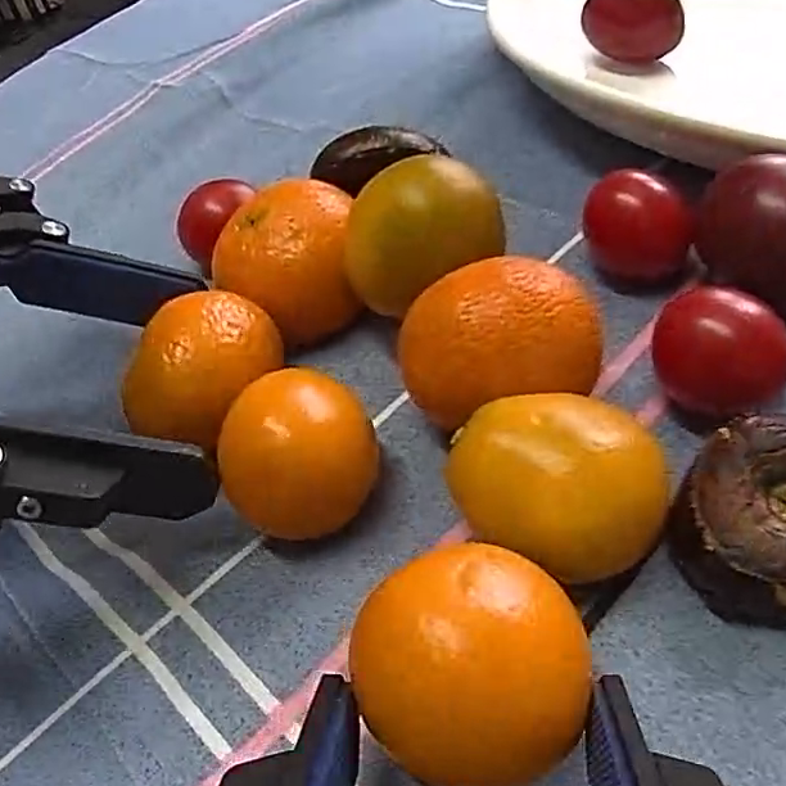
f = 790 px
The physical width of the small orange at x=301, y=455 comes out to 3.3 cm.
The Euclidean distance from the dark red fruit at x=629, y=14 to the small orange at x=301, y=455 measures 20.9 cm.
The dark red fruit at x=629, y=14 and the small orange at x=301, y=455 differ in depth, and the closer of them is the small orange.
